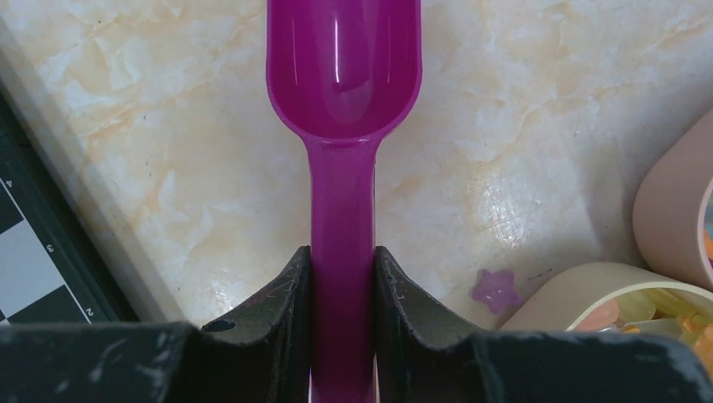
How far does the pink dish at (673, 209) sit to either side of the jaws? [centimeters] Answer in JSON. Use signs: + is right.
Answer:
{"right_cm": 12.7}
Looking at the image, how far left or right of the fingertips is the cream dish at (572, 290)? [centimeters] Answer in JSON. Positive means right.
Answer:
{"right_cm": 9.1}
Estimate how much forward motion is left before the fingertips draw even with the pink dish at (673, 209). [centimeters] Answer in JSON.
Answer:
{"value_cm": 0.7}
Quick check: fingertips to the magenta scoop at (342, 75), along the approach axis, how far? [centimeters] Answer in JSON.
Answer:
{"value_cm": 4.9}
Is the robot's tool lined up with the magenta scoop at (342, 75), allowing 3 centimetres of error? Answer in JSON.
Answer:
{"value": false}
